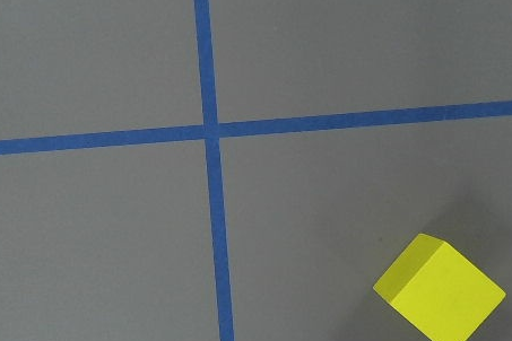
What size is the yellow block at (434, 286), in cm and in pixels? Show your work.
Real size ~ 6.5 cm
Edge pixels: (399, 256), (479, 325)
Size in the image = sqrt((479 - 399)**2 + (325 - 256)**2) = 106 px
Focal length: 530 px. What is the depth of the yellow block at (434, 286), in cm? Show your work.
Distance from the camera = focal length * real size / size in the image = 530 * 6.5 / 106 = 32.5 cm
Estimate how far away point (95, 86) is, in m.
0.365
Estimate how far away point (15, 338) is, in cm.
37.2
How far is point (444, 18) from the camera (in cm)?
35.7
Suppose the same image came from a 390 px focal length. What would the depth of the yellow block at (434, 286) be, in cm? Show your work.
Distance from the camera = focal length * real size / size in the image = 390 * 6.5 / 106 = 23.9 cm
